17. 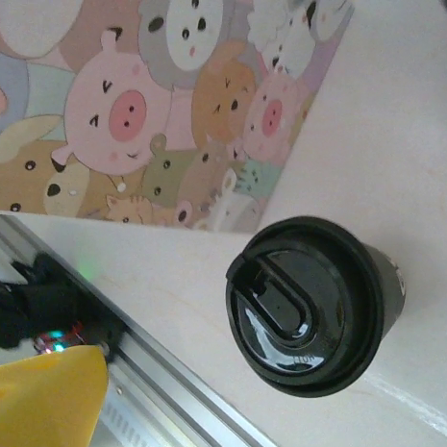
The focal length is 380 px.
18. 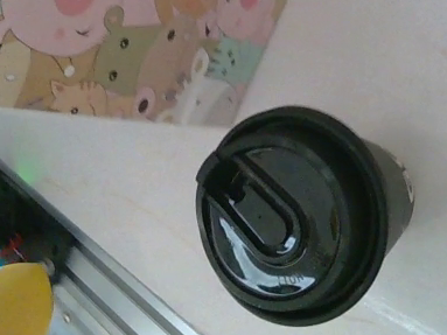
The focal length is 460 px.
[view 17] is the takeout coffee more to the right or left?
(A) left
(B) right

(B)

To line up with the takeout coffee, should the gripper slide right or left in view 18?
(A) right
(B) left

(A)

